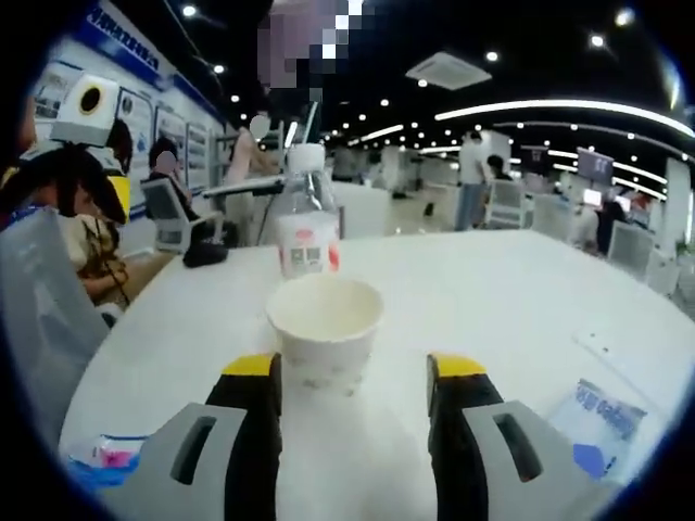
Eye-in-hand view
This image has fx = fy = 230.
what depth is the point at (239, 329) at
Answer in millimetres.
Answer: It's roughly 218 mm from the lens.
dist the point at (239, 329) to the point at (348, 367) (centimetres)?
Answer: Estimated: 15.5 cm.
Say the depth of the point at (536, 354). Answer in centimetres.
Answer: Somewhere near 16.7 cm.
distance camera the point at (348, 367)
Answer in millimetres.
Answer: Approximately 120 mm.
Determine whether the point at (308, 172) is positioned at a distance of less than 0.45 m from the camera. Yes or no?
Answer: Yes
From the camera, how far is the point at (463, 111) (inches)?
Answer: The point at (463, 111) sits about 149.5 in away.
